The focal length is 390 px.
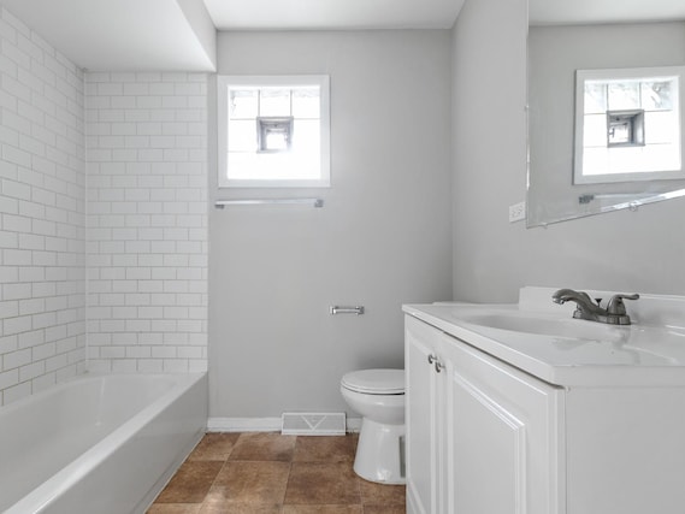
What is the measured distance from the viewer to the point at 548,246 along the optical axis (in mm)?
1467

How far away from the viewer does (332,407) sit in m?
2.46

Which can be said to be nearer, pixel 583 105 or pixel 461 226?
pixel 583 105

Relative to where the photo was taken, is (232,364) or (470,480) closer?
(470,480)

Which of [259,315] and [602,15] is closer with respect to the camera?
[602,15]

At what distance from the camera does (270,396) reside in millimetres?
2455

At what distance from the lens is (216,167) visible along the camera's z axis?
248 centimetres

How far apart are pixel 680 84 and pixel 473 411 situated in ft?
2.86

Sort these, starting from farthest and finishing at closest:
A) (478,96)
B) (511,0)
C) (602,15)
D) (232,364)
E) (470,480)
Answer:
(232,364), (478,96), (511,0), (602,15), (470,480)

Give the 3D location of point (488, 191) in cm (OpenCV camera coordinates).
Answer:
(71, -32, 196)

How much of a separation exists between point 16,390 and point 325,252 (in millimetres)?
1763

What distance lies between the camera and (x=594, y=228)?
1.23 m

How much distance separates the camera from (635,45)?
1038 millimetres

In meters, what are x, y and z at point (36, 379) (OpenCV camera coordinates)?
(-1.62, 0.65, 2.01)

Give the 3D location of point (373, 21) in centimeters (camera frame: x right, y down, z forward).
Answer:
(19, -144, 241)

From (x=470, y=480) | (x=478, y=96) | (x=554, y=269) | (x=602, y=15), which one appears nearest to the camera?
(x=470, y=480)

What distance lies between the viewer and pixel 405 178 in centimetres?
250

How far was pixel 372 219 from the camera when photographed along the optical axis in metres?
2.49

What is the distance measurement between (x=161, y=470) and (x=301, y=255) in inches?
52.9

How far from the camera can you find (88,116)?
243 centimetres

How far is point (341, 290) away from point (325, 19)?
1.66m

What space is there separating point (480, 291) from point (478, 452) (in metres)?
1.31

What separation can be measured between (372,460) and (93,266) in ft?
6.65
